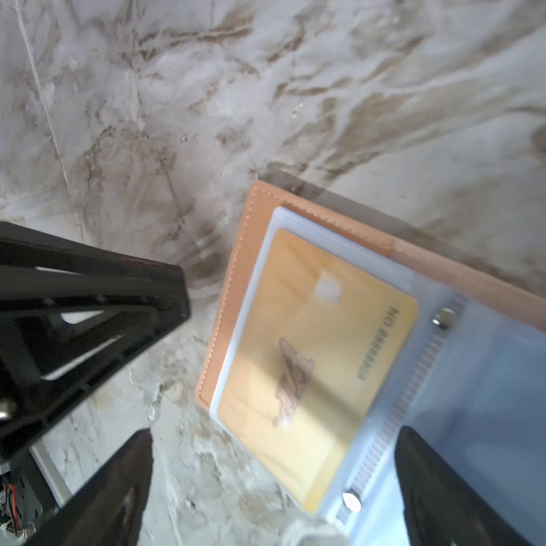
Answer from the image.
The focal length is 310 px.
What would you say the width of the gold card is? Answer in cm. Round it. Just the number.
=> 5
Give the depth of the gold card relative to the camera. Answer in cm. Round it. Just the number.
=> 10
